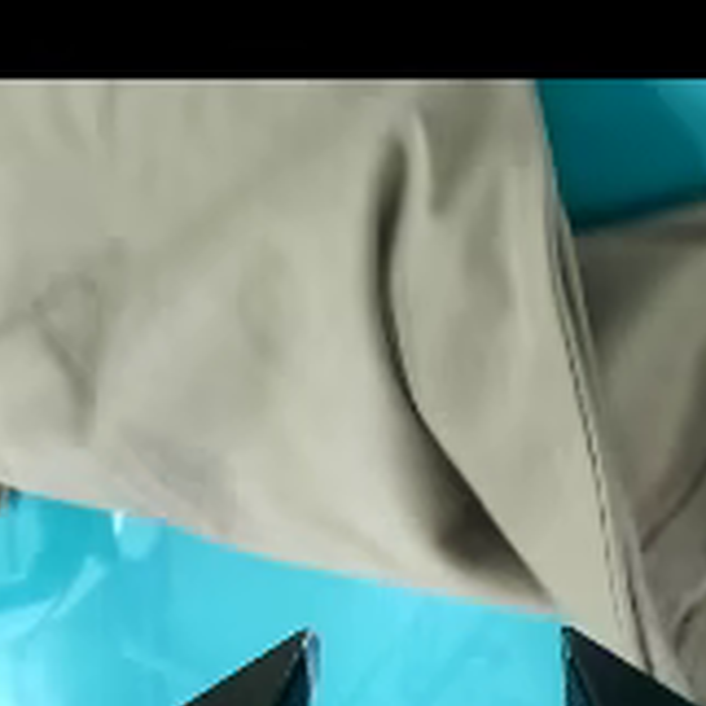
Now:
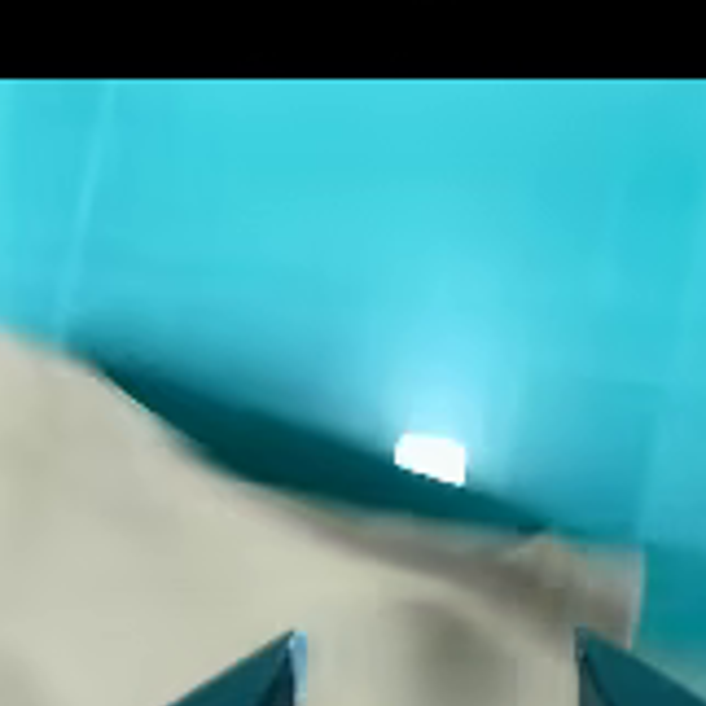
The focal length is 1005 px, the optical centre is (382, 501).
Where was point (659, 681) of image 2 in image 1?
on the gripper
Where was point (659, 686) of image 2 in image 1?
on the gripper
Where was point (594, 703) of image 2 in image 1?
on the gripper
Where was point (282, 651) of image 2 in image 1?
on the gripper
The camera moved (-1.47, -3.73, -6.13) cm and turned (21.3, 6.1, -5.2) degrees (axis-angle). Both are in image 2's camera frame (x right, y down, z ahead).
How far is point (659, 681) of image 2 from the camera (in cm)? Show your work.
In image 1: it moves with the camera, so can't triangulate
Estimated depth ≈ 14.4 cm
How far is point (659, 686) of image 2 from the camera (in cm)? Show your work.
In image 1: it moves with the camera, so can't triangulate
Estimated depth ≈ 14.3 cm
